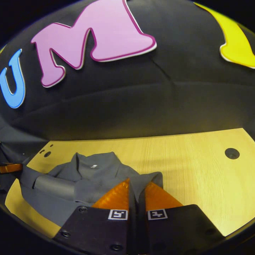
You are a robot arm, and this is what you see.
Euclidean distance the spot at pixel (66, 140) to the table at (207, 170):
68 centimeters
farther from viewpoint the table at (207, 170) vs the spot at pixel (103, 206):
The table at (207, 170)
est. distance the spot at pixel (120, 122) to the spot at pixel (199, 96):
27 centimeters
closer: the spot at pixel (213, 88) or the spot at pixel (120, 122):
The spot at pixel (213, 88)
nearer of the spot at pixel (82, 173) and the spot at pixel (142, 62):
The spot at pixel (142, 62)
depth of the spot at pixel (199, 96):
26 centimeters
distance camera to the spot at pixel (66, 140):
59 centimeters
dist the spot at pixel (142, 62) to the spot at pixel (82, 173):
42 centimeters
